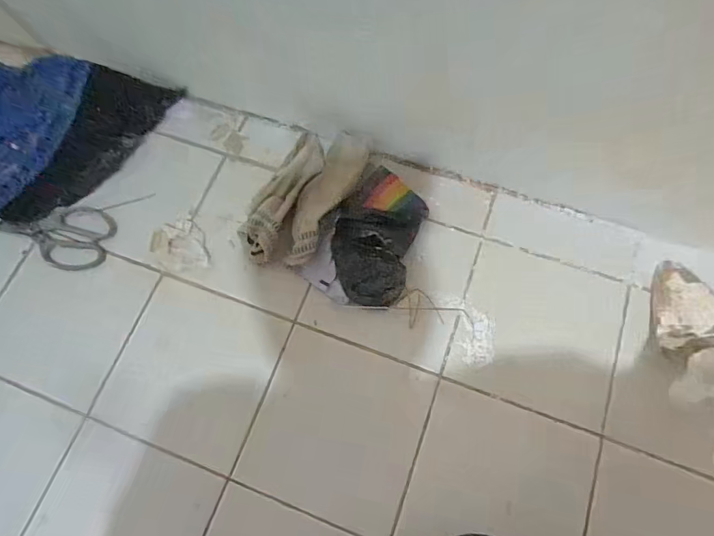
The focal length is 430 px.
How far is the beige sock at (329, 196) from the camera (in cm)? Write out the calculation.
Opposite edges: (359, 139), (284, 262)
True span ≈ 19.8 cm
Span in pixels = sqrt((359 - 284)^2 + (262 - 139)^2) = 144 px
Distance = focal length * true span / span in pixels = 430 * 19.8 / 144 = 59.1 cm
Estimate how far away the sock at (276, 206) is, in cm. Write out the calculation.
Opposite edges: (315, 134), (249, 254)
True span ≈ 19.2 cm
Span in pixels = sqrt((315 - 249)^2 + (254 - 134)^2) = 137 px
Distance = focal length * true span / span in pixels = 430 * 19.2 / 137 = 60.3 cm
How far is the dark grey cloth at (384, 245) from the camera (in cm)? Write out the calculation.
Opposite edges: (391, 171), (350, 304)
True span ≈ 18.8 cm
Span in pixels = sqrt((391 - 350)^2 + (304 - 171)^2) = 139 px
Distance = focal length * true span / span in pixels = 430 * 18.8 / 139 = 58.2 cm
